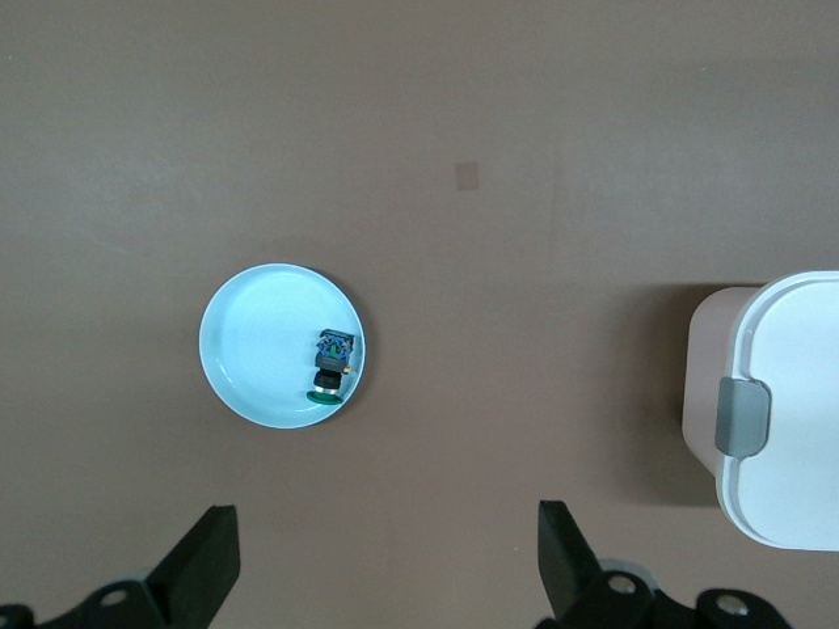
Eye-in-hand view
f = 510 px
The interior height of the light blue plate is 1.6 cm.
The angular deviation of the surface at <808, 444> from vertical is 90°.
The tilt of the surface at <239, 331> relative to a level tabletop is 2°.
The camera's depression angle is 82°.
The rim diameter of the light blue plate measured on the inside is 17.3 cm.
